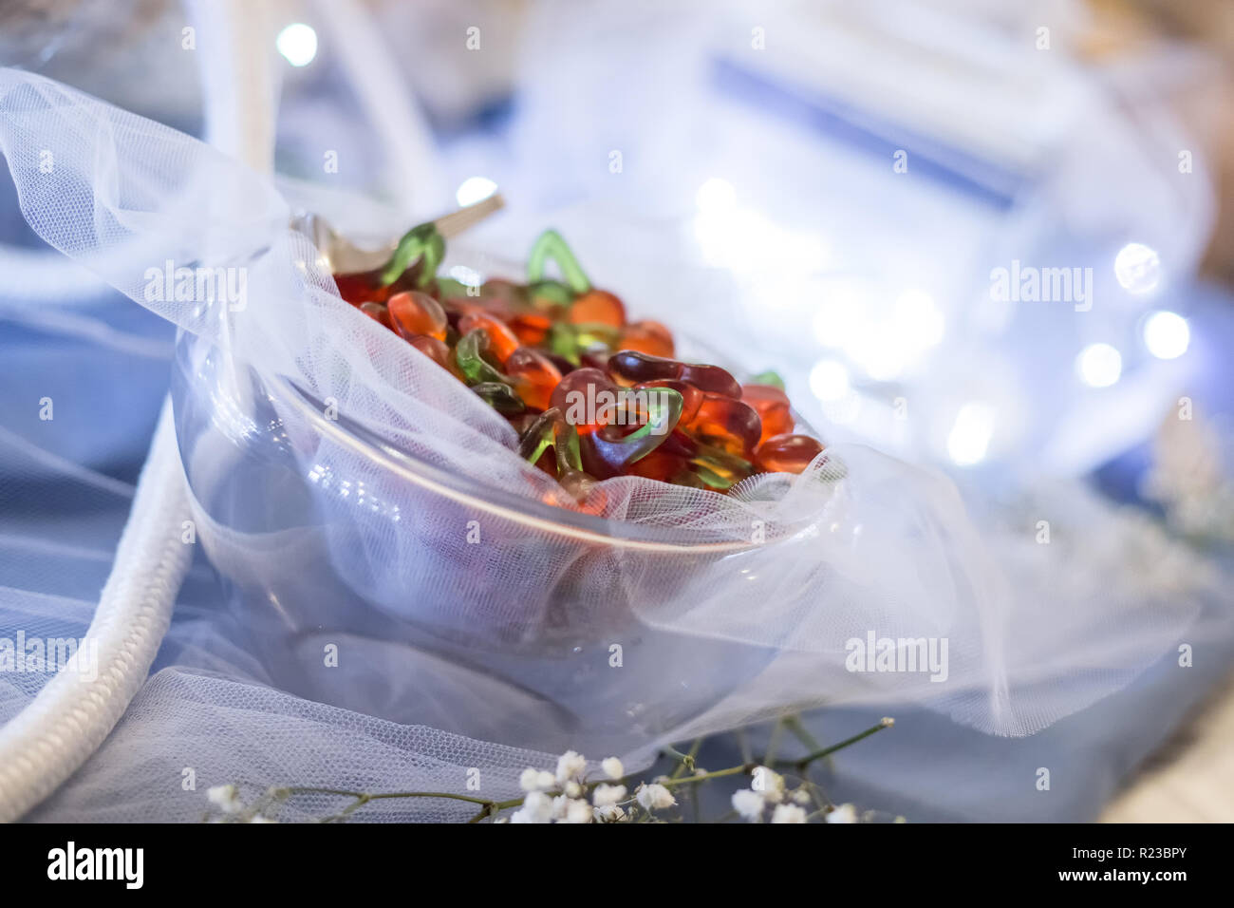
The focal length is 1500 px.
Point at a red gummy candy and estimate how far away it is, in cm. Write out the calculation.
Position in the image: (671, 369)
Opposite edges: (608, 361), (740, 386)
Apparent size = √((740 − 608)² + (386 − 361)²) = 134 px
Actual size ≈ 2.8 cm
Depth = focal length × actual size / apparent size = 1500 × 2.8 / 134 = 31.3 cm
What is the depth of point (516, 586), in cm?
27.4
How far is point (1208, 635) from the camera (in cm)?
39.2
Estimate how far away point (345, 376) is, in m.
0.281
